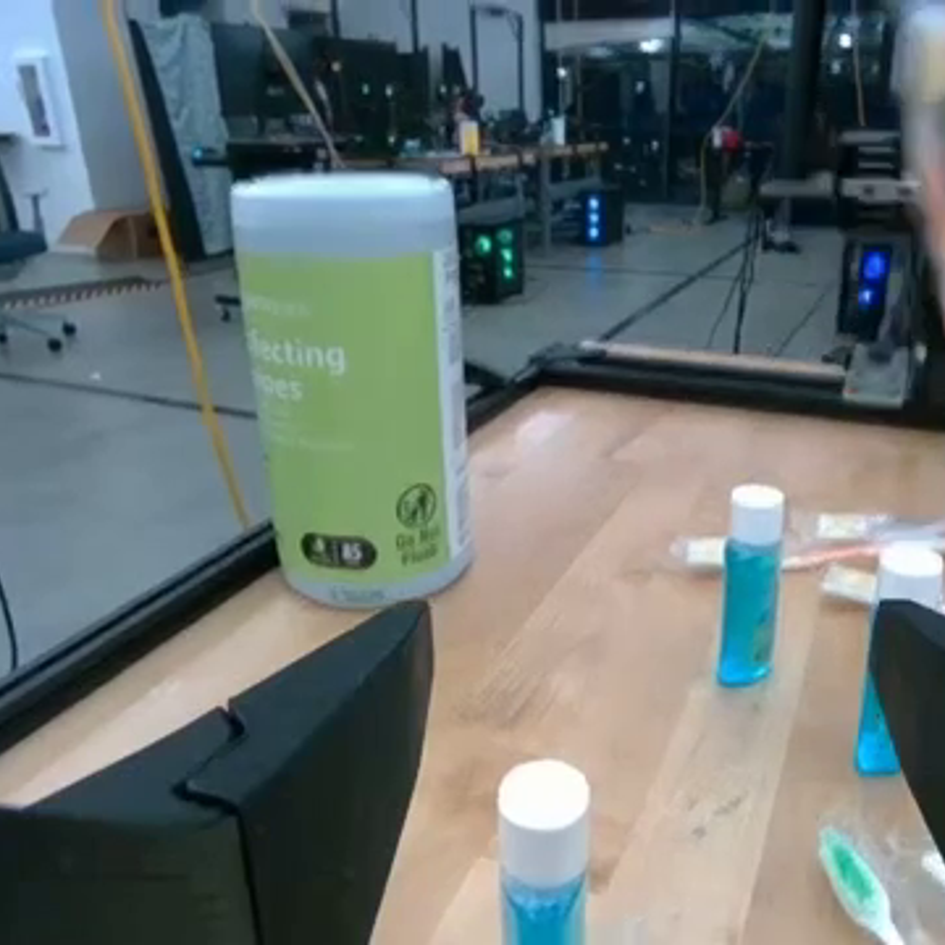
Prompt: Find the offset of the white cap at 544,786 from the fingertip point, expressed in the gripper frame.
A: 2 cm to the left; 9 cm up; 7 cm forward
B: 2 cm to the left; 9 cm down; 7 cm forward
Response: B

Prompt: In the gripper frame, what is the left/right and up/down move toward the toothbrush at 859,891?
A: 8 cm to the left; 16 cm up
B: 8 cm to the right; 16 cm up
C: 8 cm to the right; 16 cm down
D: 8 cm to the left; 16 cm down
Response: C

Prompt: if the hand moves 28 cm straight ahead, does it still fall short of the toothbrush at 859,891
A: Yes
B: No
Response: B

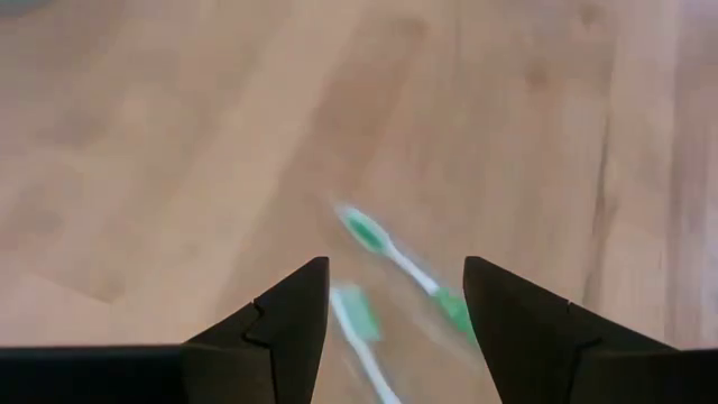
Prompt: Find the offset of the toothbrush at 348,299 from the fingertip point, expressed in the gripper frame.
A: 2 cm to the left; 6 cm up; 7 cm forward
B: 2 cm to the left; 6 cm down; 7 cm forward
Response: B

